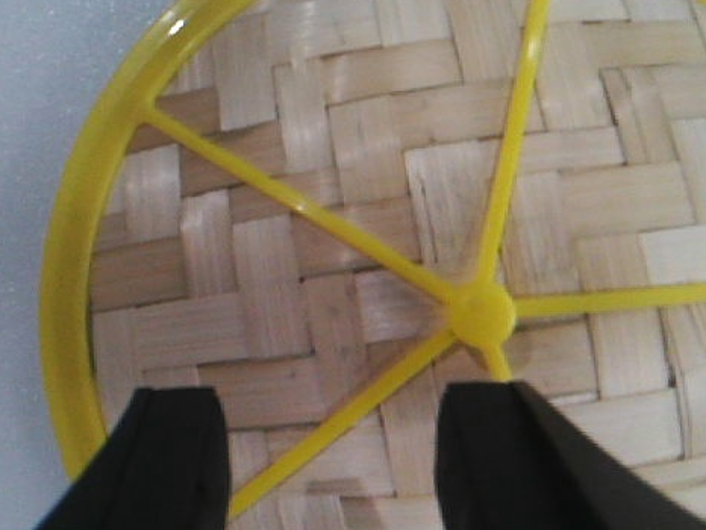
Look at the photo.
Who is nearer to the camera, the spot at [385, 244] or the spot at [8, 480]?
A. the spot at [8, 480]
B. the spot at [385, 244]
B.
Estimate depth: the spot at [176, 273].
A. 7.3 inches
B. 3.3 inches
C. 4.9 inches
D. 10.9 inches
A.
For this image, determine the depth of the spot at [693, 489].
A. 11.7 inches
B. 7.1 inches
B.
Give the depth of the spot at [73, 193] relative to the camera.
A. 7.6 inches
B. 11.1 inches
A.
